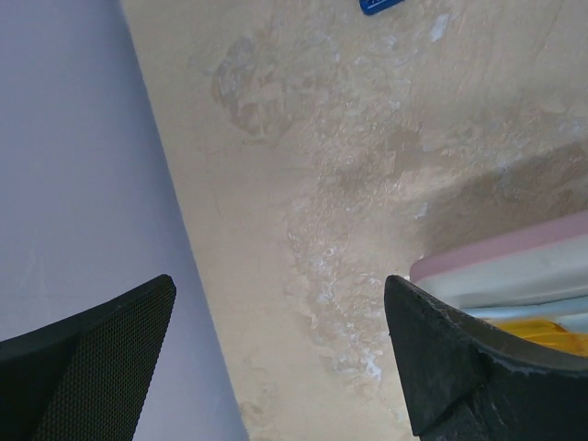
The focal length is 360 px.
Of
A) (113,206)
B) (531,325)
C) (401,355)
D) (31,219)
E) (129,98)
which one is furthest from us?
(129,98)

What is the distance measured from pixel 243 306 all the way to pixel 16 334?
0.17 m

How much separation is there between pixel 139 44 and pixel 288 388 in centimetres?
34.6

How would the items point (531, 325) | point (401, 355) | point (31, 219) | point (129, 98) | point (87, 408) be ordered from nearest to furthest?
point (87, 408), point (401, 355), point (531, 325), point (31, 219), point (129, 98)

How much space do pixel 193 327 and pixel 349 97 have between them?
26.2 centimetres

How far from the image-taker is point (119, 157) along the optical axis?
0.32 meters

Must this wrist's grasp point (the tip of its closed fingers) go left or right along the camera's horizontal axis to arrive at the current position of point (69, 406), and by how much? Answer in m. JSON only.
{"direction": "left", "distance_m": 0.043}

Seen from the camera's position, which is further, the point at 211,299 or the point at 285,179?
the point at 211,299

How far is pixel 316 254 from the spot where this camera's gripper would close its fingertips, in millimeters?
149

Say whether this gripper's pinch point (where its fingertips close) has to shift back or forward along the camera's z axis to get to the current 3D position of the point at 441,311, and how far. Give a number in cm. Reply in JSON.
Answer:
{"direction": "back", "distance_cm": 4.7}

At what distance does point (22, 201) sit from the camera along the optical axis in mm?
245

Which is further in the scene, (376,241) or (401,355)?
(376,241)

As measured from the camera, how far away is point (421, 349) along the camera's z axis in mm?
107

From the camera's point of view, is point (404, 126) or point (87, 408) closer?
point (87, 408)

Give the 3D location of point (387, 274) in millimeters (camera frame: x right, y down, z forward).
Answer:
(68, 39, 275)

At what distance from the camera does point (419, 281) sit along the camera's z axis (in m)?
0.26

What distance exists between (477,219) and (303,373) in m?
0.20

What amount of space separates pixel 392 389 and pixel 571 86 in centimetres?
24.8

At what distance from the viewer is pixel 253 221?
0.31 metres

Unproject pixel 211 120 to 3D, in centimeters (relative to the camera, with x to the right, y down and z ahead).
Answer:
(-7.5, -8.8, 30.6)

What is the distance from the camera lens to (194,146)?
320mm

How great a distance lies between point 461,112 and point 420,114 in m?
0.03

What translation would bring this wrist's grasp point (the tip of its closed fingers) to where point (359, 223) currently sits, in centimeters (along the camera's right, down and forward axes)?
(5.5, -2.5, 12.6)

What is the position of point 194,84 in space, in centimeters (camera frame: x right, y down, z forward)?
(-9.0, -11.9, 30.5)

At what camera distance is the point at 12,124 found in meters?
0.25

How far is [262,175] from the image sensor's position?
299 millimetres

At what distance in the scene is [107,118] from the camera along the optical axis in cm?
31.6
